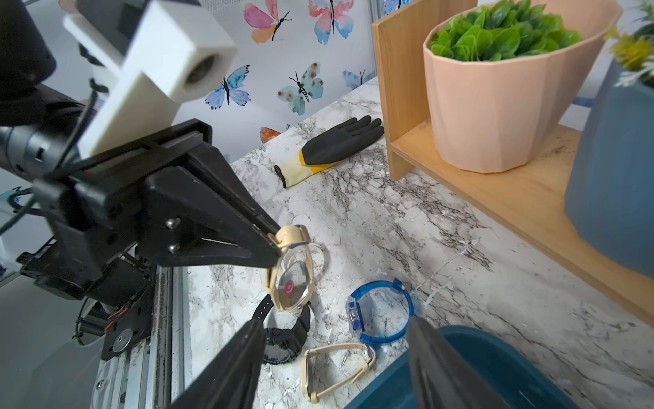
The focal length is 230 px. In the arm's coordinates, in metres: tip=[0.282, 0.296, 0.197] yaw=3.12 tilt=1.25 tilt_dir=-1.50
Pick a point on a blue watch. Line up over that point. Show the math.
Blue watch: at (353, 312)
Going straight down, the gripper lands at: (370, 387)
Gap right in the picture ≈ -0.014 m
Gap up in the picture ≈ 0.066 m
Picture right, in the arm's axes = (cos(yaw), sin(yaw)) = (cos(3.12), sin(3.12)) = (-1.000, 0.022)
Picture up, in the arm's axes = (-sin(yaw), cos(yaw)) = (-0.022, -1.000)
Move = gap right · picture right + gap up · picture up = -0.014 · (-1.000, 0.022) + 0.066 · (-0.022, -1.000) = (0.013, -0.066) m
Target = tip + move = (0.282, 0.296) + (0.013, -0.066) = (0.295, 0.230) m
Distance to move = √(0.013² + (-0.066)²) = 0.067 m
Already lined up (within 0.02 m)? 0.067 ≥ 0.02, so no
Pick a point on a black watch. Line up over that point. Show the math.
Black watch: at (283, 339)
Going straight down, the gripper lands at: (370, 387)
Gap right in the picture ≈ -0.092 m
Gap up in the picture ≈ 0.044 m
Picture right, in the arm's axes = (cos(yaw), sin(yaw)) = (cos(3.12), sin(3.12)) = (-1.000, 0.022)
Picture up, in the arm's axes = (-sin(yaw), cos(yaw)) = (-0.022, -1.000)
Move = gap right · picture right + gap up · picture up = -0.092 · (-1.000, 0.022) + 0.044 · (-0.022, -1.000) = (0.091, -0.046) m
Target = tip + move = (0.282, 0.296) + (0.091, -0.046) = (0.373, 0.250) m
Distance to move = √(0.091² + (-0.046)²) = 0.102 m
Already lined up (within 0.02 m)? 0.102 ≥ 0.02, so no
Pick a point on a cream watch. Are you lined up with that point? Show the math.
Cream watch: at (292, 283)
Going straight down, the gripper lands at: (370, 387)
Gap right in the picture ≈ -0.033 m
Gap up in the picture ≈ 0.039 m
Picture right, in the arm's axes = (cos(yaw), sin(yaw)) = (cos(3.12), sin(3.12)) = (-1.000, 0.022)
Picture up, in the arm's axes = (-sin(yaw), cos(yaw)) = (-0.022, -1.000)
Move = gap right · picture right + gap up · picture up = -0.033 · (-1.000, 0.022) + 0.039 · (-0.022, -1.000) = (0.032, -0.040) m
Target = tip + move = (0.282, 0.296) + (0.032, -0.040) = (0.314, 0.256) m
Distance to move = √(0.032² + (-0.040)²) = 0.051 m
Lined up (within 0.02 m)? 0.051 ≥ 0.02, so no
